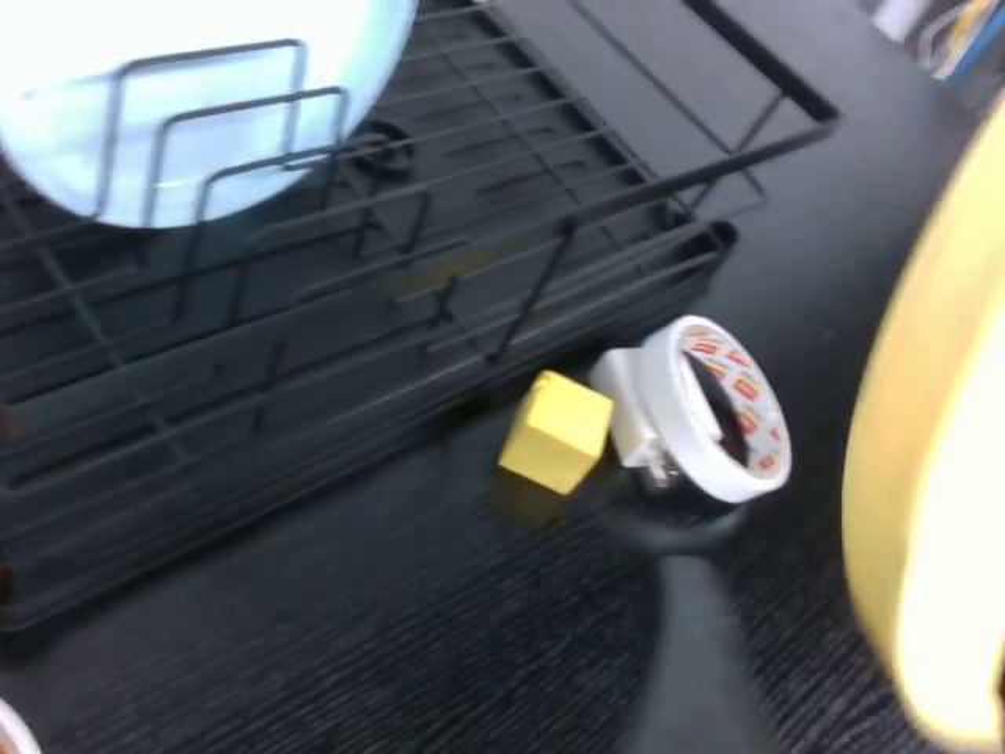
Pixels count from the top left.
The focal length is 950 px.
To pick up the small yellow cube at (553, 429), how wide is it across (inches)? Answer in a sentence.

The span of the small yellow cube at (553, 429) from edge to edge is 1.7 in.

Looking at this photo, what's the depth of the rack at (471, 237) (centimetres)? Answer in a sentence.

From the lens, the rack at (471, 237) is about 53.7 cm away.

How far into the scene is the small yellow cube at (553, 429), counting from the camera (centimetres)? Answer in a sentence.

The small yellow cube at (553, 429) appears at a camera distance of 42.9 cm.

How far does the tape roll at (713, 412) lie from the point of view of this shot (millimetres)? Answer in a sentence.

Along the camera's viewing axis, the tape roll at (713, 412) is 510 mm out.

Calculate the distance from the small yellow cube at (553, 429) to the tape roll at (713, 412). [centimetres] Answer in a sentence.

The small yellow cube at (553, 429) and the tape roll at (713, 412) are 12.2 cm apart.

